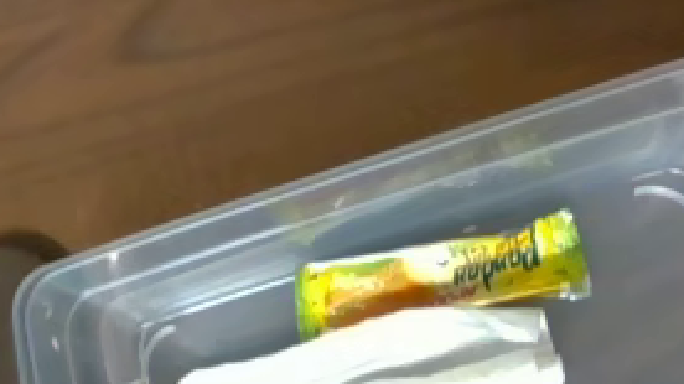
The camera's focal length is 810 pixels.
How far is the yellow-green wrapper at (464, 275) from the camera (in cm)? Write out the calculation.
Physical size ≈ 13.0 cm
Endpoints: (298, 308), (580, 252)
Size in the image = √((580 - 298)² + (308 - 252)²) = 288 px
Distance from the camera = focal length · physical size / size in the image = 810 · 13.0 / 288 = 36.6 cm
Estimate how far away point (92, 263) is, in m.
0.357
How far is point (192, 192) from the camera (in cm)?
43.9
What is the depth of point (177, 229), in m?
0.361
